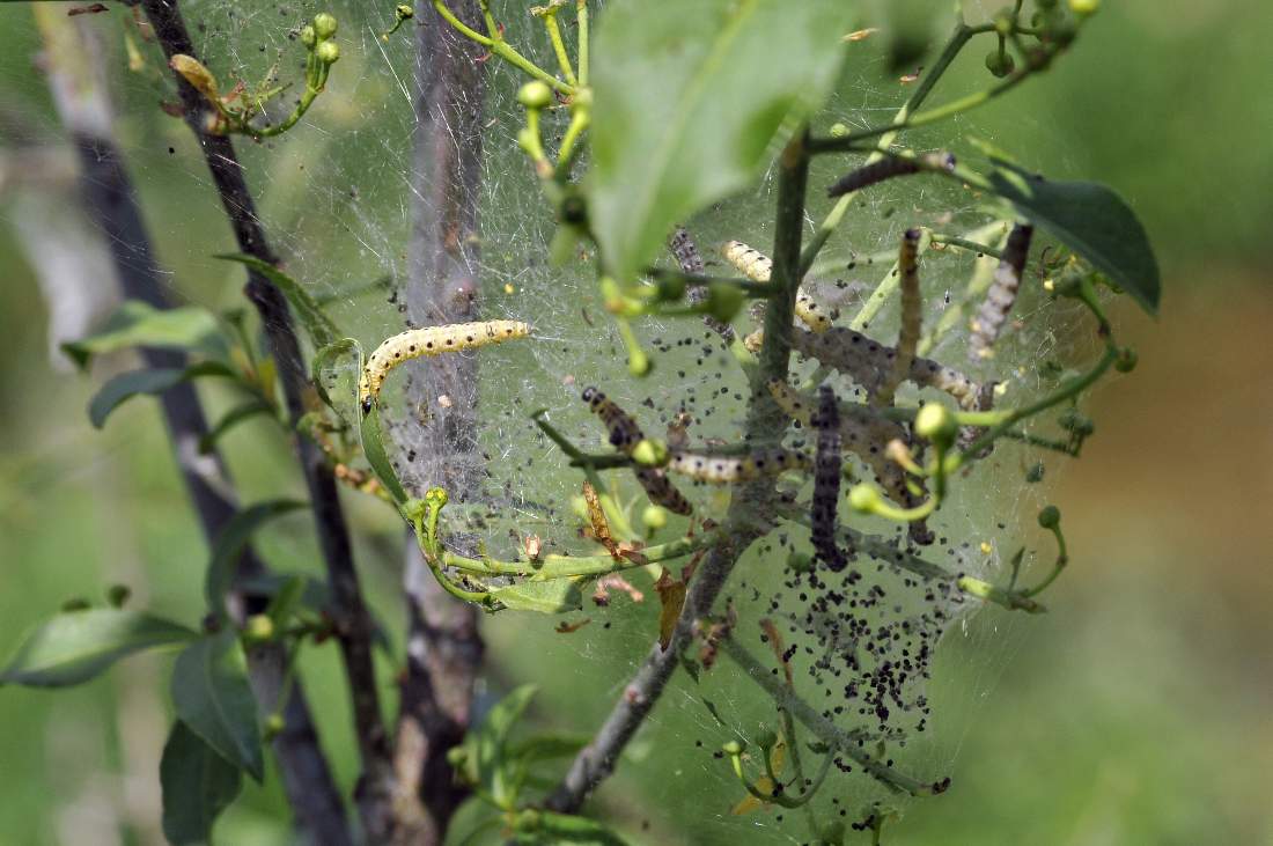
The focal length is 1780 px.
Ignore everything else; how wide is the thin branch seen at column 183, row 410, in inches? Best guess: 0.2 in.
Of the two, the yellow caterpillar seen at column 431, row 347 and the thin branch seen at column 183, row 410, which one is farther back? That's the thin branch.
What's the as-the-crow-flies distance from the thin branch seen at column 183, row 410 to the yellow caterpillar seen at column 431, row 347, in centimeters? It's about 8.5 cm.
